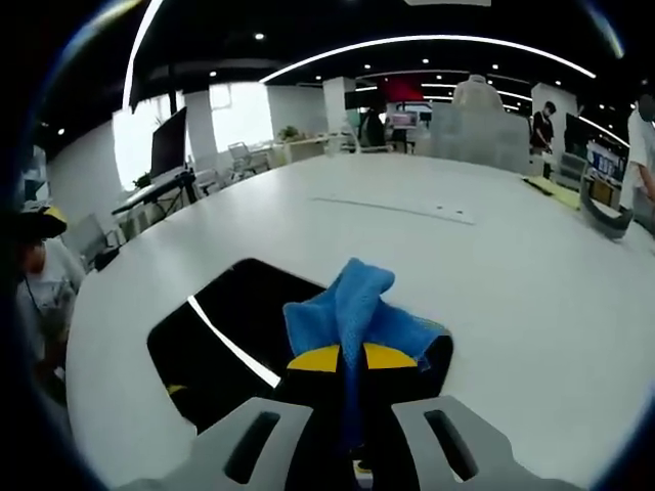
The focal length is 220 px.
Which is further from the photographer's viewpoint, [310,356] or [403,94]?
[403,94]

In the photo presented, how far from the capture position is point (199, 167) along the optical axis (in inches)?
139.30

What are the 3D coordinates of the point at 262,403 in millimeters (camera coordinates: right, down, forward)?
(-26, 49, 54)

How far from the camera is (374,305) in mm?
126

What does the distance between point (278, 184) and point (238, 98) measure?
5.120 meters

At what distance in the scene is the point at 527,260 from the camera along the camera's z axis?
0.601 feet

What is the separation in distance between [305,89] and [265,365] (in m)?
6.865

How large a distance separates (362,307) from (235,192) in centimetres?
59.7

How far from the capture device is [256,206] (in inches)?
16.62

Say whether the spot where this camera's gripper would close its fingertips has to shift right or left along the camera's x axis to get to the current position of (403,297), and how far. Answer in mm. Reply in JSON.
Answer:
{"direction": "right", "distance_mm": 40}

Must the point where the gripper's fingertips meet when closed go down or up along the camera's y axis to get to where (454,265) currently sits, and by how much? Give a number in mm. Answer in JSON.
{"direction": "up", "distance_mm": 41}

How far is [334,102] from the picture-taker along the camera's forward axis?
492.0 centimetres

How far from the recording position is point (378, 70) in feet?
13.769

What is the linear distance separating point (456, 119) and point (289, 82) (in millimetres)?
5883

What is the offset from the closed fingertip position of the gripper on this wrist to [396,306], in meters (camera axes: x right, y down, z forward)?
(0.032, -0.012, 0.035)

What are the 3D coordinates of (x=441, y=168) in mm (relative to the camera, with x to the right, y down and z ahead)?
(311, -261, 589)

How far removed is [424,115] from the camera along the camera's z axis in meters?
5.289

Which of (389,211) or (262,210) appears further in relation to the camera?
(262,210)

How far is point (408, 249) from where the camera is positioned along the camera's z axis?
0.229m

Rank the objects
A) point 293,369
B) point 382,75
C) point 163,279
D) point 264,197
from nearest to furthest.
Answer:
1. point 293,369
2. point 163,279
3. point 264,197
4. point 382,75

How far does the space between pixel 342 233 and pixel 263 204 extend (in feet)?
0.781

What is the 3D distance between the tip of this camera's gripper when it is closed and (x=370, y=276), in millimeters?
42

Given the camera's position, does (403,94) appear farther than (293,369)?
Yes

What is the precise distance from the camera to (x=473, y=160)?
28.26 inches

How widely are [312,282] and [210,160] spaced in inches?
193.61

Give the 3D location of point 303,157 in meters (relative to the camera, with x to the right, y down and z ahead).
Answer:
(-0.687, -1.692, 3.560)

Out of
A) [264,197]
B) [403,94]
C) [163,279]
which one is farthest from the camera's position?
[403,94]
